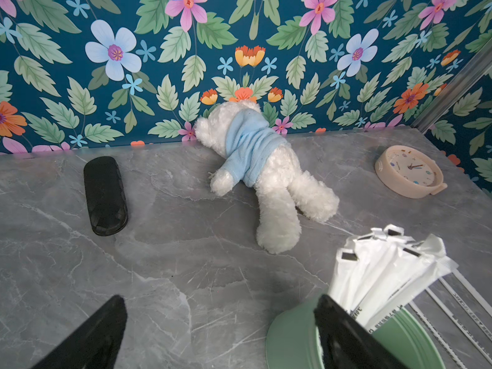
my fingertips and the black case at (104, 195): how far apart (inches)? A rough figure will do. approximately 14 inches
